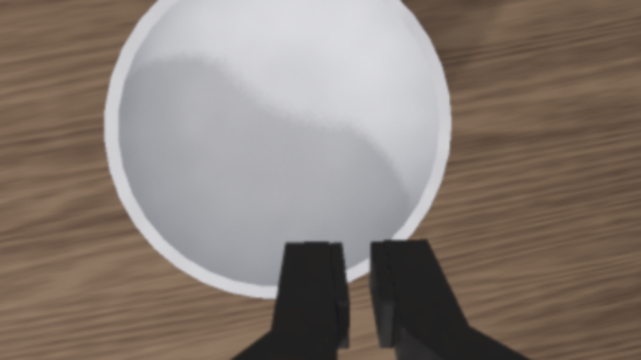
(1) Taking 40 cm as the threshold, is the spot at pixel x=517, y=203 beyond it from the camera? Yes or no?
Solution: No
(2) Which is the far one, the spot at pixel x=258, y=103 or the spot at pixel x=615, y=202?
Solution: spot at pixel x=615, y=202
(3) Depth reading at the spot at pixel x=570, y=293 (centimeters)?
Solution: 21.1
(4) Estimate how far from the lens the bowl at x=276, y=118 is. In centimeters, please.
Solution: 18.2
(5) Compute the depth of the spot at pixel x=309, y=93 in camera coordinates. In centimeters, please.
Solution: 18.2
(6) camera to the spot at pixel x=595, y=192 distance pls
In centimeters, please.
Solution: 20.6
